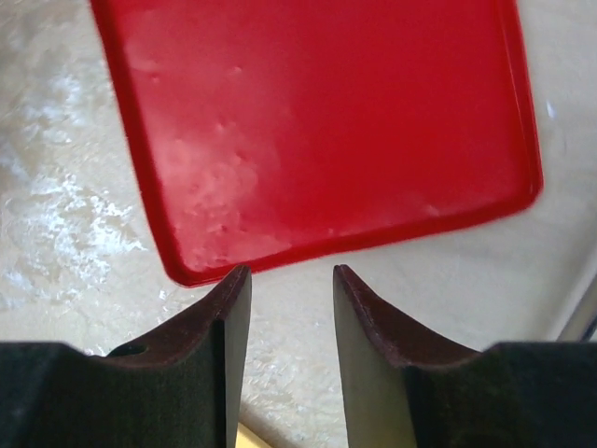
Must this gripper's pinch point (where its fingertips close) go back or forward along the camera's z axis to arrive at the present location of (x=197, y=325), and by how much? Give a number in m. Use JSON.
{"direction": "back", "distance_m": 0.061}

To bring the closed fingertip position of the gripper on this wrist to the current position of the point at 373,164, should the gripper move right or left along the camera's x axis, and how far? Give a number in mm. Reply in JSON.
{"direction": "right", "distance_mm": 42}

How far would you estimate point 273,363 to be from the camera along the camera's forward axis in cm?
23.3

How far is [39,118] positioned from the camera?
0.746ft

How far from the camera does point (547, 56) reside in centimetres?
20.1

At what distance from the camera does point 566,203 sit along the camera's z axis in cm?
20.9

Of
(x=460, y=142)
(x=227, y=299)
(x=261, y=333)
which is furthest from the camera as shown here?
(x=261, y=333)

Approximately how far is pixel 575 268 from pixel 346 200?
12.6cm

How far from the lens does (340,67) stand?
0.685 ft

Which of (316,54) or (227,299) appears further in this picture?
(316,54)

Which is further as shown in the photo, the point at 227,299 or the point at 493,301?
the point at 493,301

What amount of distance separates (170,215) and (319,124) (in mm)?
96

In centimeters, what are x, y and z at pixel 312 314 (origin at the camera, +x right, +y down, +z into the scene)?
(0.7, 5.1, 22.7)

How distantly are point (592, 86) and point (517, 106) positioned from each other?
0.038 metres

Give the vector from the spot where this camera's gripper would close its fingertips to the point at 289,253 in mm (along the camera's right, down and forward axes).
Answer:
(-2, -1, 74)

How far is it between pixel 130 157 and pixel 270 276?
0.103m

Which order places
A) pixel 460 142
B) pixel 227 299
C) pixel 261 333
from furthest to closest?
pixel 261 333, pixel 460 142, pixel 227 299

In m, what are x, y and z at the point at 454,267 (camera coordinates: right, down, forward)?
(0.084, 0.023, 0.217)

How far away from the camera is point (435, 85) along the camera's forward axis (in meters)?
0.206

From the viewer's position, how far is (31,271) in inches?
9.42

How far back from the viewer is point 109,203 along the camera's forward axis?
0.754 ft

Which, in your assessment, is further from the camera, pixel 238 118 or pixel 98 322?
pixel 98 322

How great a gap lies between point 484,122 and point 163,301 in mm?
200

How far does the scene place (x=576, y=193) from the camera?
0.681 feet

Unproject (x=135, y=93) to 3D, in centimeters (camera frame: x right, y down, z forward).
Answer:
(-8.9, -7.1, 22.1)

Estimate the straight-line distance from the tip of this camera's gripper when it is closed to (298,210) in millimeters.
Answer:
75
